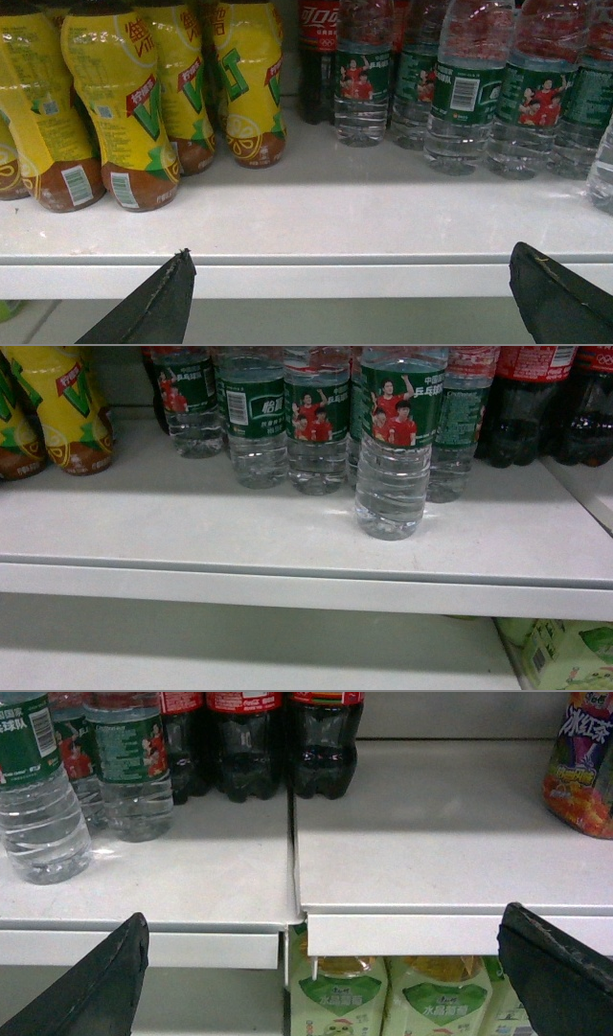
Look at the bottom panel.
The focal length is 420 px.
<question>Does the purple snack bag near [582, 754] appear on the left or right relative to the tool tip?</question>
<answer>My answer: right.</answer>
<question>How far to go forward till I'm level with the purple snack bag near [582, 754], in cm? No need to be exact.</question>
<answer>29 centimetres ahead.</answer>
